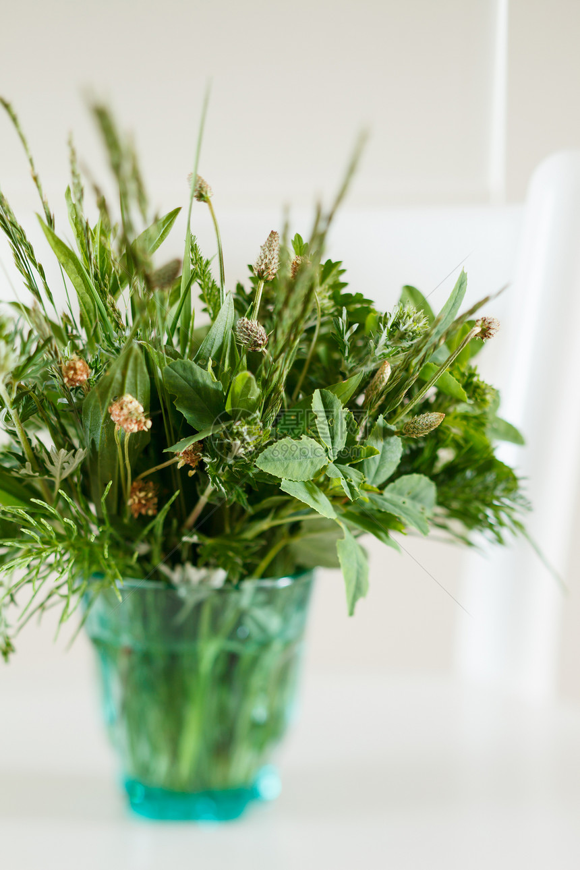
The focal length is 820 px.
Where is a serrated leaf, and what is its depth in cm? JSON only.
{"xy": [353, 568], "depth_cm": 29.2}
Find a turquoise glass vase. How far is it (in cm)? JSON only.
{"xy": [198, 690], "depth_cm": 35.1}
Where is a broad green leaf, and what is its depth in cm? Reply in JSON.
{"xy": [105, 426], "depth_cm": 27.5}
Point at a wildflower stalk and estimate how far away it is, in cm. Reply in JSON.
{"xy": [309, 350], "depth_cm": 29.2}
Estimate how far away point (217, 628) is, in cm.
34.4
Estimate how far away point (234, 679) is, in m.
0.356
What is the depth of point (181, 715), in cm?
35.5
